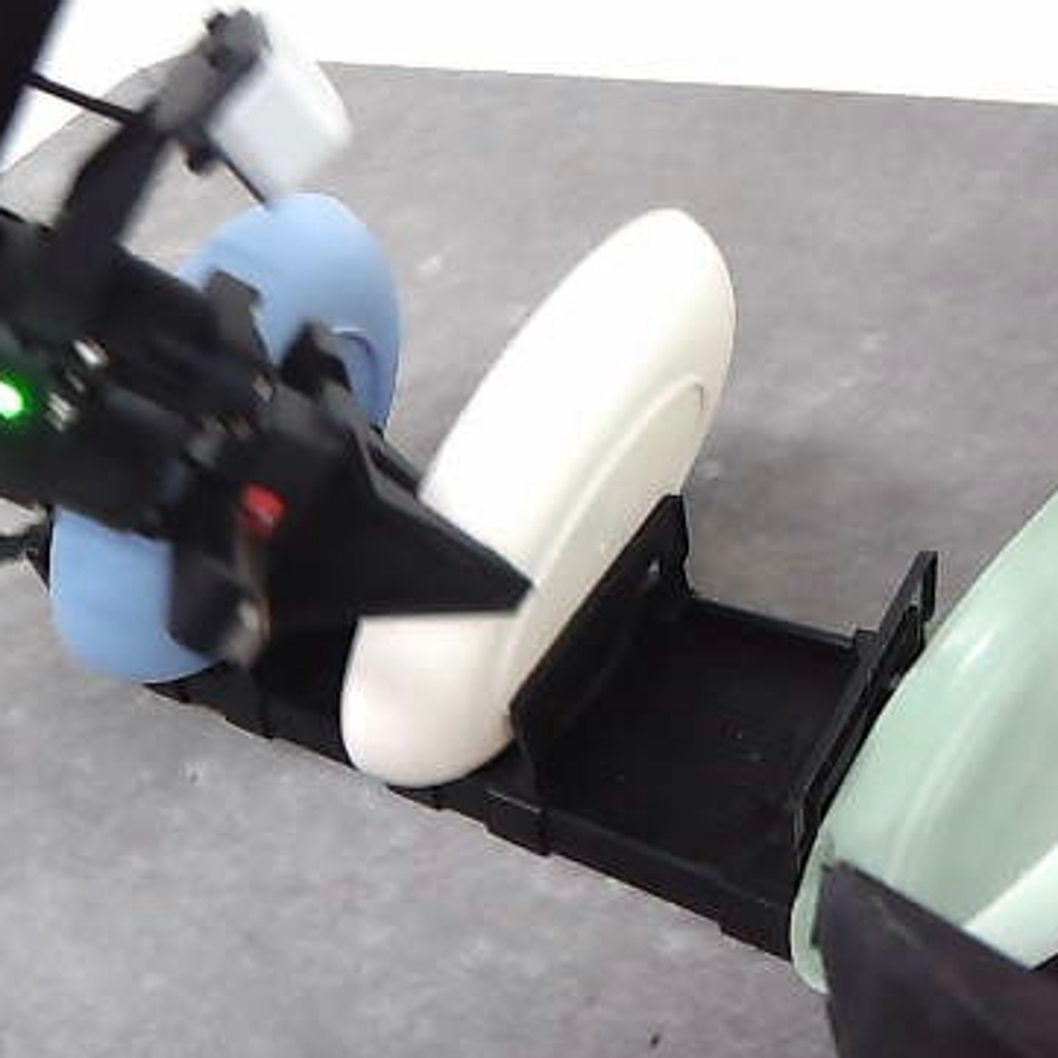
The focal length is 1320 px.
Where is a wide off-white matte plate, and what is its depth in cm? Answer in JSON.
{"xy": [584, 423], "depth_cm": 35.1}
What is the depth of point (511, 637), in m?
0.38
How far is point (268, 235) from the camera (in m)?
0.43
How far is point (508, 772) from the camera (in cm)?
45.8
